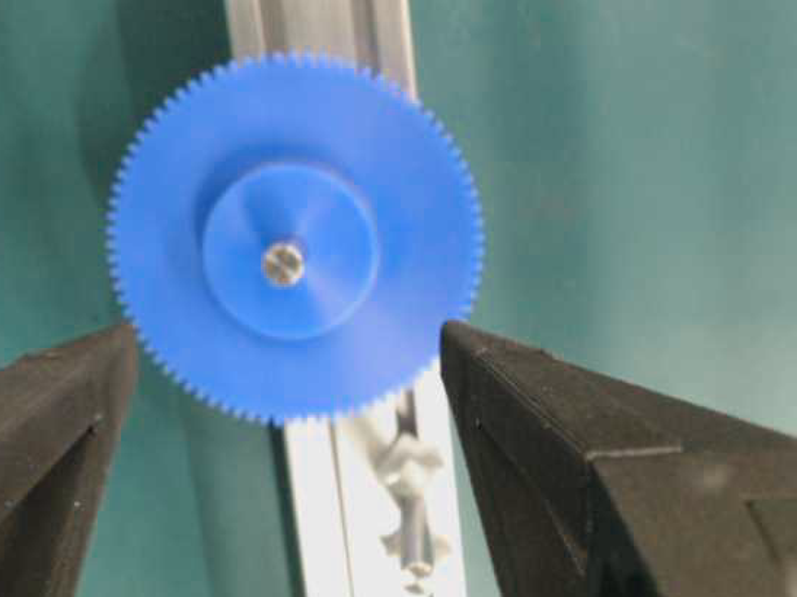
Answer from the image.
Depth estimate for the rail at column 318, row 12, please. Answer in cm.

31.8 cm

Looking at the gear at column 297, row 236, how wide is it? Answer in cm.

12.8 cm

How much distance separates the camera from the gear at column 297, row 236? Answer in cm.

29.9 cm

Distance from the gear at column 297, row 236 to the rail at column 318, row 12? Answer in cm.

8.1 cm

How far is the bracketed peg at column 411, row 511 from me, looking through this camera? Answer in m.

0.348 m

